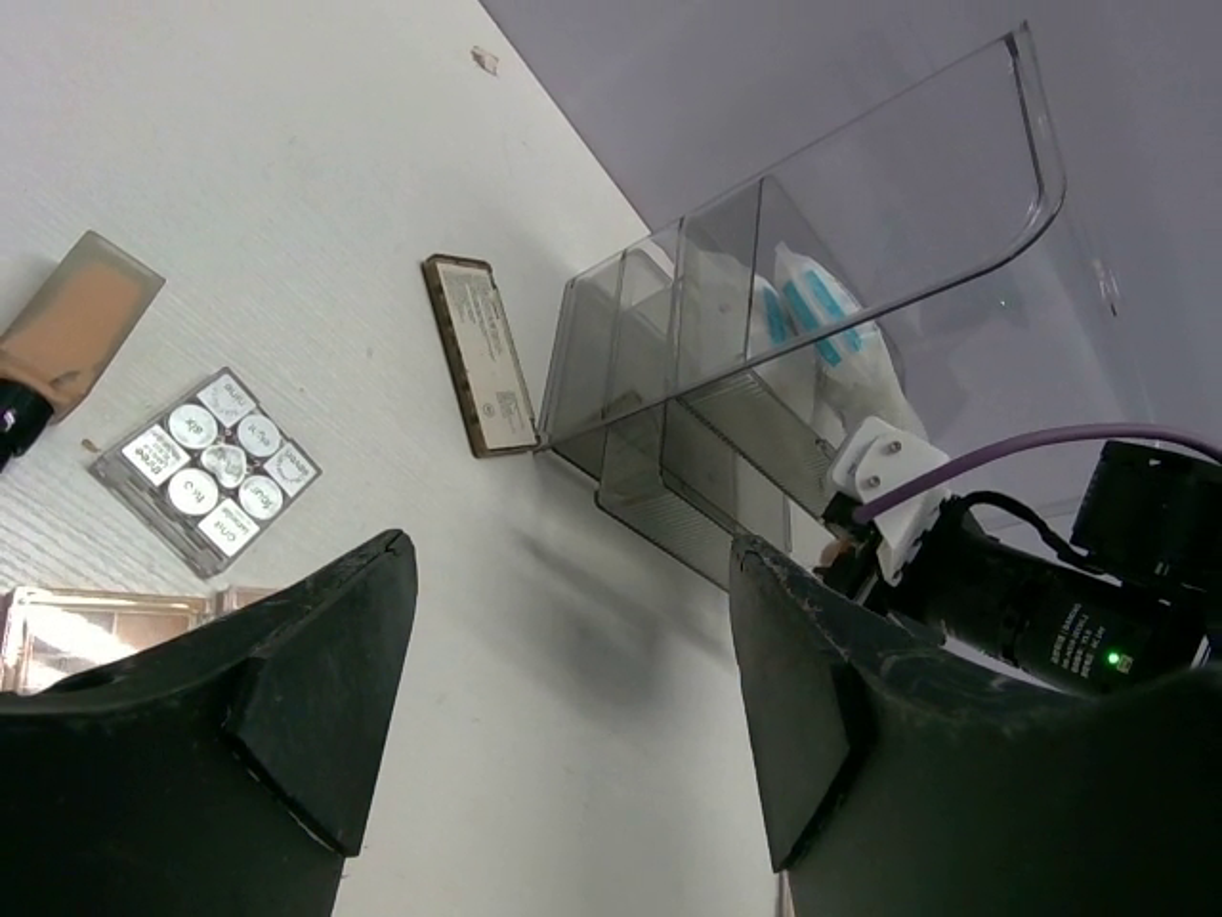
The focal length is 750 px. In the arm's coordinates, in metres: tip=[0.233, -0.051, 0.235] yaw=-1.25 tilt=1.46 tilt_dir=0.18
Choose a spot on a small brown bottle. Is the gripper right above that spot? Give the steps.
Small brown bottle: at (79, 319)
Going straight down, the gripper lands at: (107, 695)
Gap right in the image ≈ -0.058 m
Gap up in the image ≈ 0.123 m
Image right, in the arm's axes = (cos(yaw), sin(yaw)) = (cos(-1.25), sin(-1.25)) = (0.315, -0.949)
Image up, in the arm's axes = (-sin(yaw), cos(yaw)) = (0.949, 0.315)
Move = gap right * image right + gap up * image up = -0.058 * (0.315, -0.949) + 0.123 * (0.949, 0.315) = (0.098, 0.094) m
Target = tip + move = (0.233, -0.051) + (0.098, 0.094) = (0.331, 0.043) m
Length of the move = sqrt(0.098^2 + 0.094^2) = 0.136 m
Lined up (within 0.02 m)? 0.136 >= 0.02, so no
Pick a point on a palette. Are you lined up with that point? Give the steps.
Palette: at (210, 472)
Going straight down, the gripper lands at: (107, 695)
Gap right in the image ≈ 0.010 m
Gap up in the image ≈ 0.093 m
Image right, in the arm's axes = (cos(yaw), sin(yaw)) = (cos(-1.25), sin(-1.25)) = (0.315, -0.949)
Image up, in the arm's axes = (-sin(yaw), cos(yaw)) = (0.949, 0.315)
Move = gap right * image right + gap up * image up = 0.010 * (0.315, -0.949) + 0.093 * (0.949, 0.315) = (0.091, 0.020) m
Target = tip + move = (0.233, -0.051) + (0.091, 0.020) = (0.324, -0.031) m
Length of the move = sqrt(0.091^2 + 0.020^2) = 0.093 m
Lined up (within 0.02 m)? 0.093 >= 0.02, so no
